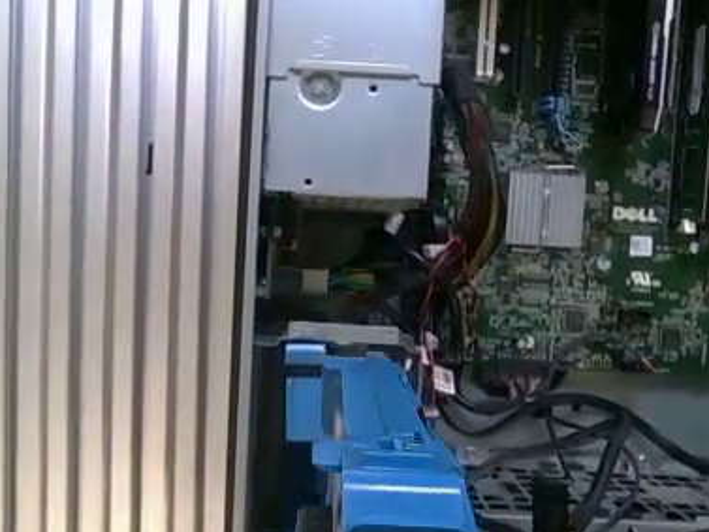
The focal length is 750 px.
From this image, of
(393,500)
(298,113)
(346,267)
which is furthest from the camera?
(346,267)

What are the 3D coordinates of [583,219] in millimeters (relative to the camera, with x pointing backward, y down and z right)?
(-443, -27, 134)

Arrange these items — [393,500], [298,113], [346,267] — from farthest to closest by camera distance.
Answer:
1. [346,267]
2. [298,113]
3. [393,500]

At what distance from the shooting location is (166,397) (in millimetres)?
455

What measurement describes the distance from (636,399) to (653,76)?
0.20 metres

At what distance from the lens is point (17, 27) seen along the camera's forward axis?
0.45 m

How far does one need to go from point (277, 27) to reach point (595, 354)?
0.28 m

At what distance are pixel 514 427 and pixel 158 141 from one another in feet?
0.91

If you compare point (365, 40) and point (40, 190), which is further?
point (40, 190)

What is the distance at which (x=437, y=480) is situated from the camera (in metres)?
0.12

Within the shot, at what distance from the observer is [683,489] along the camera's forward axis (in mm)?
419

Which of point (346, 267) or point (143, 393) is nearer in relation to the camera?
point (346, 267)

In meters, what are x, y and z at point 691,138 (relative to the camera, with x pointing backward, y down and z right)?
(-0.443, -0.074, 0.195)

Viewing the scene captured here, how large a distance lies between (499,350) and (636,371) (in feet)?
0.28

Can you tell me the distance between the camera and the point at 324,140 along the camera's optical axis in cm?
29.0

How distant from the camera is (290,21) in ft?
0.94

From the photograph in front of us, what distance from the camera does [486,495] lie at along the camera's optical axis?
391 mm

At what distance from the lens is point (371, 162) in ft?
0.96

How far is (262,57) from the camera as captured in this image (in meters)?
0.28

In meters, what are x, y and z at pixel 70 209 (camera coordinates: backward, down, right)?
(-0.454, -0.035, -0.175)

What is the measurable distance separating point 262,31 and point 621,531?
0.29 meters

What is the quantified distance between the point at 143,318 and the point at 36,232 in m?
0.09

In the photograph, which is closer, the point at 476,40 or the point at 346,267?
the point at 346,267
